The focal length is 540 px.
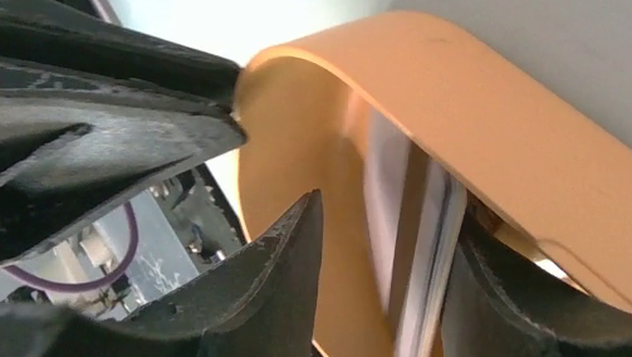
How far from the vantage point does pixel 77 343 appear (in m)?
0.038

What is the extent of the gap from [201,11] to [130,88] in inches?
4.63

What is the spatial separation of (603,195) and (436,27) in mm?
56

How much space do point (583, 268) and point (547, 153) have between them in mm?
24

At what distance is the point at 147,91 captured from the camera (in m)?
0.132

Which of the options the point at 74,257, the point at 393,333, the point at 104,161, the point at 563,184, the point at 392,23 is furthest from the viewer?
the point at 74,257

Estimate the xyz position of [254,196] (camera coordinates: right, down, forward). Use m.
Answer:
(-0.018, 0.005, 0.166)

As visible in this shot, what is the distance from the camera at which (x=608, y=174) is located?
0.309ft

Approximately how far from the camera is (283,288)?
0.092 metres

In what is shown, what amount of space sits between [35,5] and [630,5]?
0.135 metres

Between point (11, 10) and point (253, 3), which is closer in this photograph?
point (11, 10)

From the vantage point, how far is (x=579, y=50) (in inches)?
4.11

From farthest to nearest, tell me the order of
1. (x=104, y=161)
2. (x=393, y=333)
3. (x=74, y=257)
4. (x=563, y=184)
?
(x=74, y=257) > (x=393, y=333) > (x=104, y=161) > (x=563, y=184)

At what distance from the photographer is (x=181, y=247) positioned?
17.80 inches

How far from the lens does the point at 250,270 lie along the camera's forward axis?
94 mm

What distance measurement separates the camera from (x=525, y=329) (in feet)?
0.198

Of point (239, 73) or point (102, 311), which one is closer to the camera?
point (239, 73)

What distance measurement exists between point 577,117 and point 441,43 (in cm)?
3.4

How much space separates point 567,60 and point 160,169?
0.341ft

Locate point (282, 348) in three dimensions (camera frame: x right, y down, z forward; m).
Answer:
(-0.005, 0.027, 0.089)

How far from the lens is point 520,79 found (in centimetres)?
11.2

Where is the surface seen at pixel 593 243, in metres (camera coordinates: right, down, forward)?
(0.045, 0.010, 0.083)
